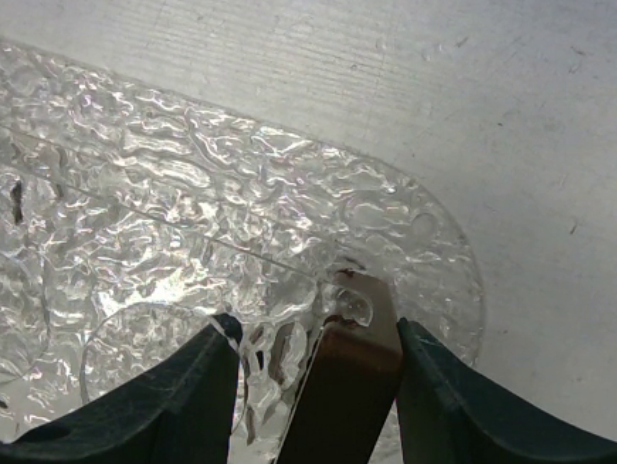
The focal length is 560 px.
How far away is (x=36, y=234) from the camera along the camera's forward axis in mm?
200

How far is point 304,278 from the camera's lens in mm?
193

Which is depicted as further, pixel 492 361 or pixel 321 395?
pixel 492 361

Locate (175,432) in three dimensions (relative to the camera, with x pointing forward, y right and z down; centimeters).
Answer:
(8.3, -2.0, 3.0)

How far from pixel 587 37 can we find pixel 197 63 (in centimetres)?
12.6

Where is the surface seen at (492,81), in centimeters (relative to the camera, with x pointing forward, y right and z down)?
(18.1, 6.0, -4.9)

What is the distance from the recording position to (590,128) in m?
0.180

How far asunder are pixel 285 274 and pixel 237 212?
1.07 inches

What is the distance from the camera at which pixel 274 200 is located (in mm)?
193

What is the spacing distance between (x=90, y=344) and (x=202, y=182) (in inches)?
2.93

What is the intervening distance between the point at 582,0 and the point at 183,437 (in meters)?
0.173

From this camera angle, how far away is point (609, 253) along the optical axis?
7.27 inches

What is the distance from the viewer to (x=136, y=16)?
0.624 feet

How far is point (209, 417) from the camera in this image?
108 millimetres

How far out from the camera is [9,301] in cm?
20.5

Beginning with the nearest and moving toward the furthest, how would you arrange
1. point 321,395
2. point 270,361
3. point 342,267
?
point 321,395 → point 270,361 → point 342,267

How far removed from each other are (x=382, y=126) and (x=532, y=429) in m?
0.129

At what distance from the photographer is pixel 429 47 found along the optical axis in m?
0.182

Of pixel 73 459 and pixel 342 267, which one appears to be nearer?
pixel 73 459

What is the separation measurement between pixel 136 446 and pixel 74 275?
149mm

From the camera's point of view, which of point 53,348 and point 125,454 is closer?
point 125,454

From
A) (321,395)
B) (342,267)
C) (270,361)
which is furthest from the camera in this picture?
(342,267)

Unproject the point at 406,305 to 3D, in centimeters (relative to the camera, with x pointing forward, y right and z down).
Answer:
(19.4, 3.4, 2.6)
